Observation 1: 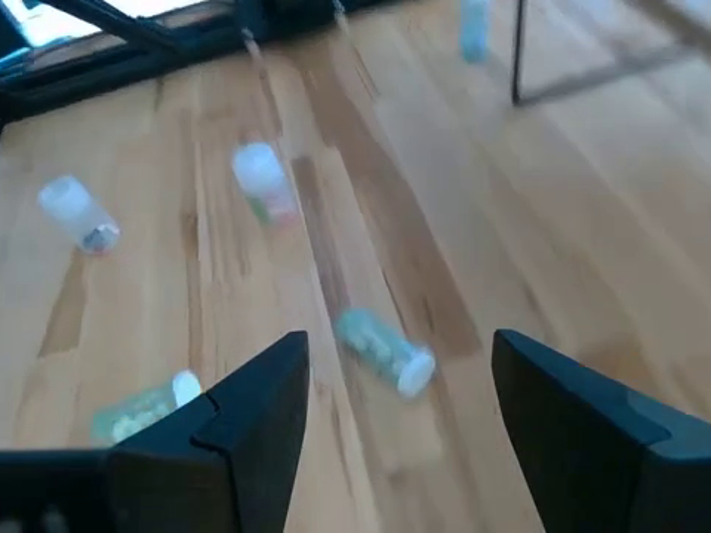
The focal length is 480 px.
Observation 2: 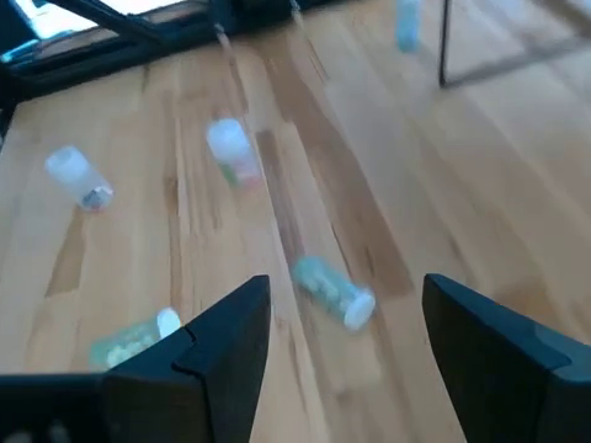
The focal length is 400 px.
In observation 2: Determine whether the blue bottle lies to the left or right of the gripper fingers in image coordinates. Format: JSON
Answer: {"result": "right"}
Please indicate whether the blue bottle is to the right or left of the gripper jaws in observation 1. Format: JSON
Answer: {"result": "right"}
